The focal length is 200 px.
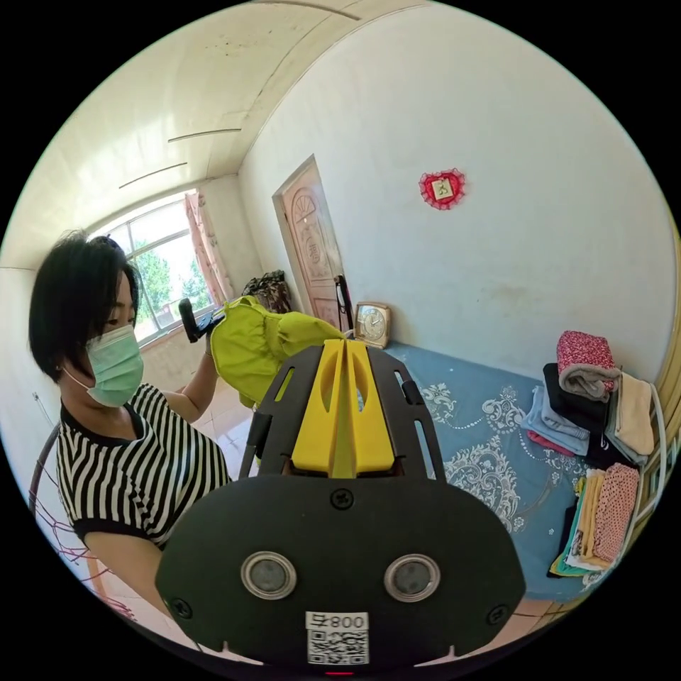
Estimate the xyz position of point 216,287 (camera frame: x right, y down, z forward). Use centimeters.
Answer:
(-194.2, -86.3, 261.3)

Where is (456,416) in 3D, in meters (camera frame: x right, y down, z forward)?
(0.546, 0.344, 0.827)

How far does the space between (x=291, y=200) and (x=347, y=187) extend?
99.4 centimetres

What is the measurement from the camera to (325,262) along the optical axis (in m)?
1.915

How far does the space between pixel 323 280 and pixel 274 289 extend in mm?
761

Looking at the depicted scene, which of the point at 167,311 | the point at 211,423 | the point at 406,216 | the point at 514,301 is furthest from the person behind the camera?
the point at 167,311

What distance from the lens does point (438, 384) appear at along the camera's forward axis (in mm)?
1046

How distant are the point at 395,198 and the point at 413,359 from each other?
1.051m

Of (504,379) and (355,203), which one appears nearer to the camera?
(504,379)

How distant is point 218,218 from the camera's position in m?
2.408

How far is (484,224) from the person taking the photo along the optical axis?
28.27 inches

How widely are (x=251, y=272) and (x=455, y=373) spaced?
318.2 centimetres

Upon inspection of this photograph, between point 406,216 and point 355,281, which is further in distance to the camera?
point 355,281

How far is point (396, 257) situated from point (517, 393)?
3.592ft

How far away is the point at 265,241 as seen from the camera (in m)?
2.582

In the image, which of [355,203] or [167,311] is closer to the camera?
[355,203]

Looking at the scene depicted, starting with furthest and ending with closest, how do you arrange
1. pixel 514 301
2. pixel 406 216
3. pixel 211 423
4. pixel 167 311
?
pixel 167 311
pixel 211 423
pixel 406 216
pixel 514 301

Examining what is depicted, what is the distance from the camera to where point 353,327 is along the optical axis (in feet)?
6.329

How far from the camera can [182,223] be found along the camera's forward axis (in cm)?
215.8

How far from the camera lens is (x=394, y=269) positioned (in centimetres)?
128.3

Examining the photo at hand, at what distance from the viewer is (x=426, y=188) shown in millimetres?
830

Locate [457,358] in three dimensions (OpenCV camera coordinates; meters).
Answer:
(0.759, 0.095, 1.190)

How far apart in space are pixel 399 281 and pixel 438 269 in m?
0.310
